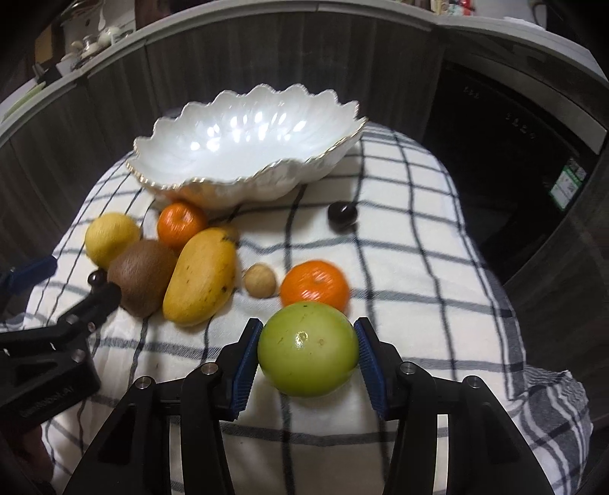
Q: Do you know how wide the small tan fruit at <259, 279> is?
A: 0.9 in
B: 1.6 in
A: A: 0.9 in
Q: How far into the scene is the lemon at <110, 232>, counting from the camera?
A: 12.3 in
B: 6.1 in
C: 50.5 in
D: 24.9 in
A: B: 6.1 in
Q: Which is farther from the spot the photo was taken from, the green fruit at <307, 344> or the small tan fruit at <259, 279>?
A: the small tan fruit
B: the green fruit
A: A: the small tan fruit
